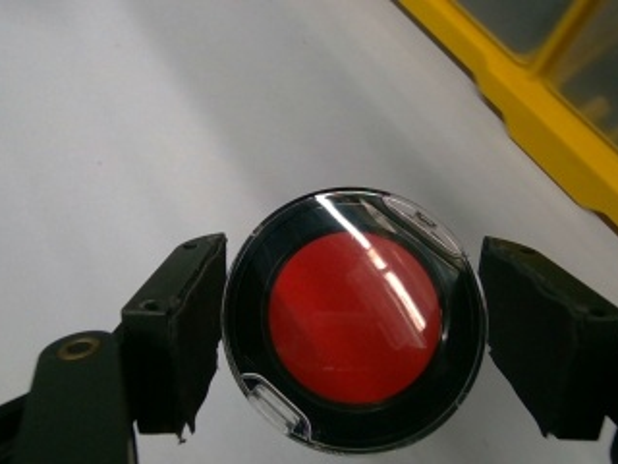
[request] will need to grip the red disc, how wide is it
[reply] It measures about 33 mm.
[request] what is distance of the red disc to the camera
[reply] It's 80 mm away.
